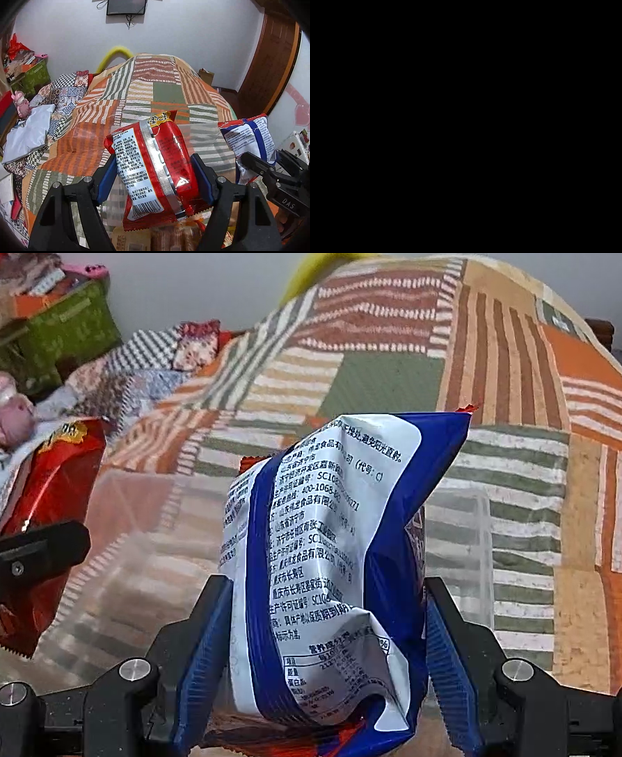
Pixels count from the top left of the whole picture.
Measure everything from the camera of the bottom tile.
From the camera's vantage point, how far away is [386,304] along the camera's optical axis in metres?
0.49

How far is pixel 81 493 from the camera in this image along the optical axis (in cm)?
17.0

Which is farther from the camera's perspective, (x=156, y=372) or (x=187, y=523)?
(x=156, y=372)

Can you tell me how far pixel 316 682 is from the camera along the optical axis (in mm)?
89

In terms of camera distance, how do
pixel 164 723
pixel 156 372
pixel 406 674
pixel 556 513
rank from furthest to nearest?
pixel 156 372, pixel 556 513, pixel 406 674, pixel 164 723

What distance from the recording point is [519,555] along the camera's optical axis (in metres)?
0.28

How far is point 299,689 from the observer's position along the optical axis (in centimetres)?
8.9

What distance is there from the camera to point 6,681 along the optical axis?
240 mm

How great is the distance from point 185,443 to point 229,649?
328 millimetres

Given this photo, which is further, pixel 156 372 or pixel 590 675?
pixel 156 372

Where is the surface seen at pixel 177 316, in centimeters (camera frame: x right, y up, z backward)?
(-55.6, 77.6, -159.7)

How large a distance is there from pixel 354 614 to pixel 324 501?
0.083 feet

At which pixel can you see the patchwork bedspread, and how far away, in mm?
(508, 356), 404 mm

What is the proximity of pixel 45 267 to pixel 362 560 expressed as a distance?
80.33 inches

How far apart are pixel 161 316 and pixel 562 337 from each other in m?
1.61

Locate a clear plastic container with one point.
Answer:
(466, 592)

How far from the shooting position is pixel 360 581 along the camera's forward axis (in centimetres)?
9.4

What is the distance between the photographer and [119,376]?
0.96 metres

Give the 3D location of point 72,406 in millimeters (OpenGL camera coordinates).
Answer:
(-617, 248, -969)
